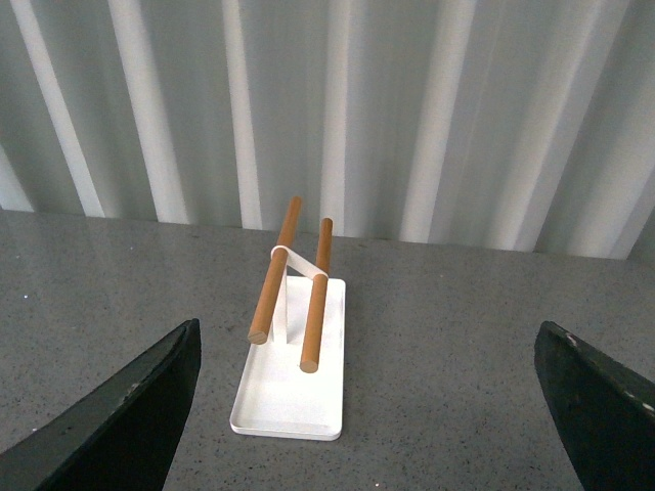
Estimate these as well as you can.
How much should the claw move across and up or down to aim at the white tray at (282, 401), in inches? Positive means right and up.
-2.1, -10.7
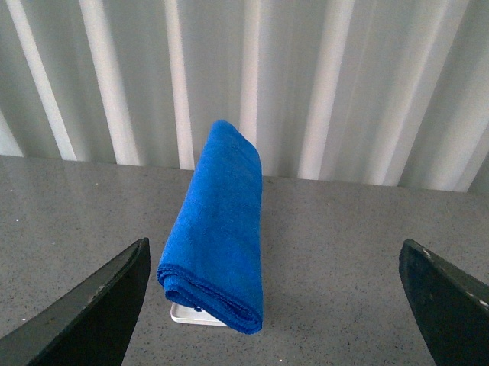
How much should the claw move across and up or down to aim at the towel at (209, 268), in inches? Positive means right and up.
-1.6, -5.3
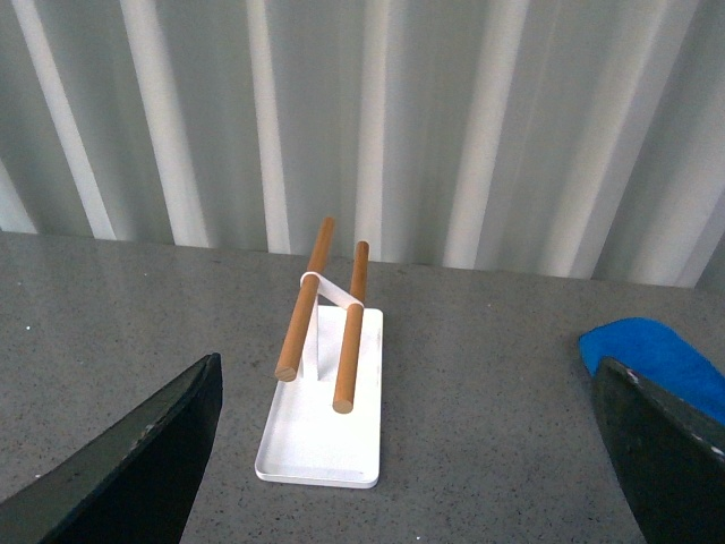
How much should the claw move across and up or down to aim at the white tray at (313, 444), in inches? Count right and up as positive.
-2.1, -10.7
